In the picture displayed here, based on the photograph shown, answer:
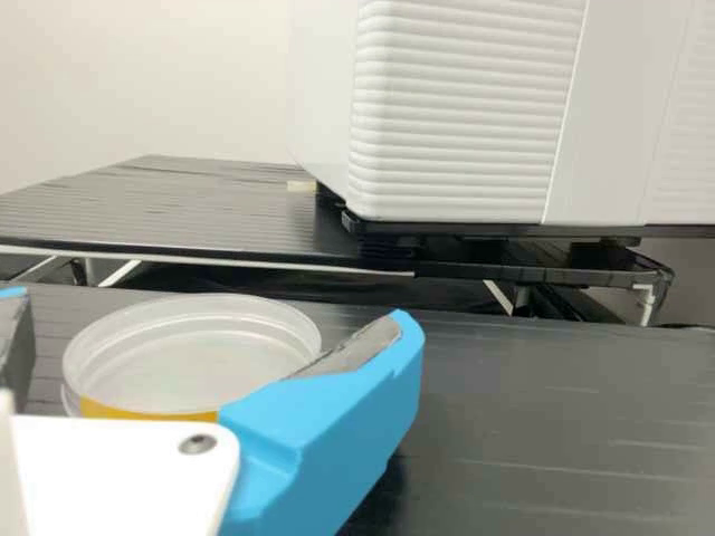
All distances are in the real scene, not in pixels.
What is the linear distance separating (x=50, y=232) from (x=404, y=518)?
1.165 feet

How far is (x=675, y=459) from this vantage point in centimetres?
16.5

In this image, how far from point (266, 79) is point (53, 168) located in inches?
16.73

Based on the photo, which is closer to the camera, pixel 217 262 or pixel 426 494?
pixel 426 494

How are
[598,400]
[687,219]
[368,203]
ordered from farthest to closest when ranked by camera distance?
[687,219] > [368,203] > [598,400]

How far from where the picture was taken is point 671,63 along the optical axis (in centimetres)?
30.0

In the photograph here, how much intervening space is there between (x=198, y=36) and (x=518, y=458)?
88.4 centimetres

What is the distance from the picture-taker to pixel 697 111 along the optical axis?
31.6 cm

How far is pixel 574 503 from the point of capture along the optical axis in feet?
0.470

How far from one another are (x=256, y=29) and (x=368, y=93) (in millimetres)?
664

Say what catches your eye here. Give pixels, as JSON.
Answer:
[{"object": "dish", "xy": [189, 355]}]

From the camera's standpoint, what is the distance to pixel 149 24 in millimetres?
844

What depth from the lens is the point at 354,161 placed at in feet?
1.010

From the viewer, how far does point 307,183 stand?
2.114 ft

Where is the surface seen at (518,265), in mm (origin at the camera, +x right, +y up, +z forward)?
(121, 2, 379)

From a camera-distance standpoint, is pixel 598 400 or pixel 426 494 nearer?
pixel 426 494

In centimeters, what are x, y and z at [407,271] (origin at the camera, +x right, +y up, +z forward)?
(3.7, -0.3, 37.9)

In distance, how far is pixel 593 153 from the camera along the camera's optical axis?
0.313m
